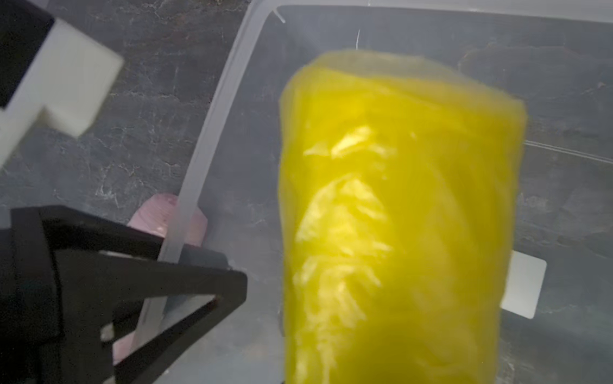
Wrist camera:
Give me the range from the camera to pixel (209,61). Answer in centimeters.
33.4 centimeters

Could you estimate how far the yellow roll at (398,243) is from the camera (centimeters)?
5.8 centimeters

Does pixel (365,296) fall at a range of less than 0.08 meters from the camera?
yep

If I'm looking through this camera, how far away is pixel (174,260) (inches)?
7.2 inches

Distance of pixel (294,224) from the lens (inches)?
2.6 inches

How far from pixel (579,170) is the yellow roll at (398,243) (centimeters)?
18.1 centimeters

